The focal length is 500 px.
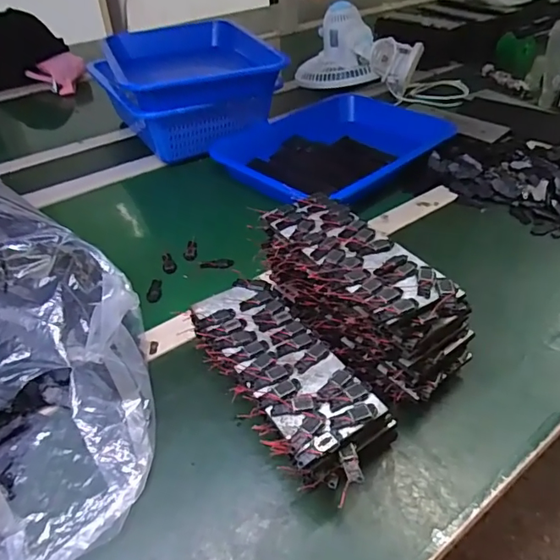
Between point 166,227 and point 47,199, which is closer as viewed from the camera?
point 47,199

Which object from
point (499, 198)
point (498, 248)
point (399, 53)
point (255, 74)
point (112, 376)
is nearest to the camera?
point (112, 376)

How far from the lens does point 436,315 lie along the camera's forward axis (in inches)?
16.03

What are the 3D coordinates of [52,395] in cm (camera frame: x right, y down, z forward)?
(-21.3, 10.8, 46.4)

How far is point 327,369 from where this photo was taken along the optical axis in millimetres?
423

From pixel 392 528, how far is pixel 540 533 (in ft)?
3.018

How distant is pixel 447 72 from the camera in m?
1.168

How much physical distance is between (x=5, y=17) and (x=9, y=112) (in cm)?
22.8

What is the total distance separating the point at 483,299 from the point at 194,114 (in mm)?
533

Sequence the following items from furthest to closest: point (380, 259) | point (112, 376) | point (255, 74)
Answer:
1. point (255, 74)
2. point (380, 259)
3. point (112, 376)

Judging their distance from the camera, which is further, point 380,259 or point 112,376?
point 380,259

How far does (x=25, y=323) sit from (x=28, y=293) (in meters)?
0.039

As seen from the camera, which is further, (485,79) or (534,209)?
(485,79)

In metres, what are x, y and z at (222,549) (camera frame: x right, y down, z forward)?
(-0.041, 0.194, 0.357)

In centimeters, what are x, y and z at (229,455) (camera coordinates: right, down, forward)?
(-4.2, 14.8, 41.8)

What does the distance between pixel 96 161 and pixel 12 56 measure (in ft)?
1.595

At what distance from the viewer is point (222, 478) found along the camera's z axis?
1.323 ft

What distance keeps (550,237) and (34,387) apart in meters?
0.635

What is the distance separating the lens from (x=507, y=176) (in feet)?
2.438

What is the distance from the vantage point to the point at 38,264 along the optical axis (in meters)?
0.501

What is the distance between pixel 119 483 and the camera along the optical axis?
15.27 inches

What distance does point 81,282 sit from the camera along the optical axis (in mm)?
501

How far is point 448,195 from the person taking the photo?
73.5 cm
